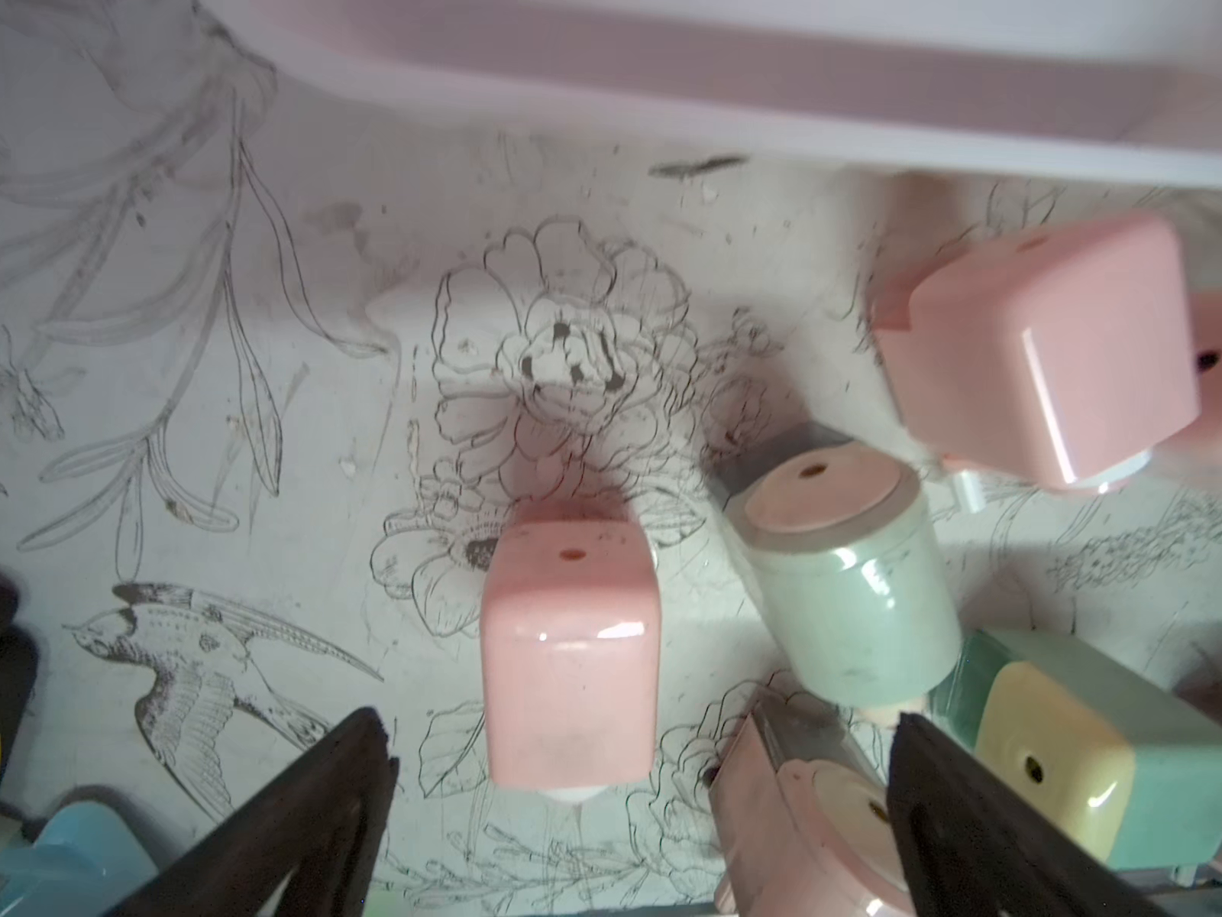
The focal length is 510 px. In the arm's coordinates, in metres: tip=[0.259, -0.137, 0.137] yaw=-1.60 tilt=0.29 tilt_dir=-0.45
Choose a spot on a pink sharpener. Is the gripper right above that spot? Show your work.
Pink sharpener: pixel (570, 660)
Where the gripper would land: (617, 594)
Error right in the picture ≈ -0.014 m
Error up in the picture ≈ -0.017 m
Picture right, in the arm's axes = (cos(yaw), sin(yaw)) = (cos(-1.60), sin(-1.60)) = (-0.029, -1.000)
Picture up, in the arm's axes = (-sin(yaw), cos(yaw)) = (1.000, -0.029)
Move = error right × picture right + error up × picture up = -0.014 × (-0.029, -1.000) + (-0.017) × (1.000, -0.029) = (-0.017, 0.014) m
Target = tip + move = (0.259, -0.137) + (-0.017, 0.014) = (0.242, -0.123) m
Length of the move = √((-0.017)² + 0.014²) = 0.022 m
Lined up (within 0.02 m)? 0.022 ≥ 0.02, so no
